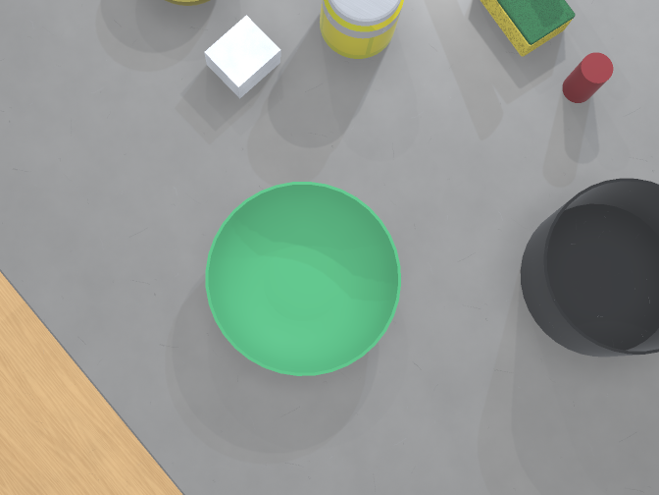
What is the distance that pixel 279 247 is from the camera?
969mm

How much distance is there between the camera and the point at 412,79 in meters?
1.012

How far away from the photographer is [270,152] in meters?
0.989

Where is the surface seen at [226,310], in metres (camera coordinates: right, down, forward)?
(-0.105, 0.064, 0.931)

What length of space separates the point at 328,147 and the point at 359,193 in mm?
60

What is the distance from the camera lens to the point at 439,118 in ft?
3.302

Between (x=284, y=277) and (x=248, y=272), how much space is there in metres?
0.038

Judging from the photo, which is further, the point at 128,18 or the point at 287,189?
the point at 128,18

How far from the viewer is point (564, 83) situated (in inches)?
39.89

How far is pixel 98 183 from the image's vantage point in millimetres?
973

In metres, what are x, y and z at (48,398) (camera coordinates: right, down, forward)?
(-0.522, 0.280, 1.698)

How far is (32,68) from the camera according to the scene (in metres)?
0.990

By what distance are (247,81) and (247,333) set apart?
0.264m

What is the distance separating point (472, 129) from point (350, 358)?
28.8 centimetres

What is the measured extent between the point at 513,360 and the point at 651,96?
0.330m

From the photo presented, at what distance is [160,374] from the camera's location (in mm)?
944

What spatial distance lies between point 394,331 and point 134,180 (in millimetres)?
317

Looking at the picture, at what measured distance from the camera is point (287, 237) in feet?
3.183

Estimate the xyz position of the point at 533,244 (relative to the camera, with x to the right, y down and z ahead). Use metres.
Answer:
(0.207, -0.003, 0.948)
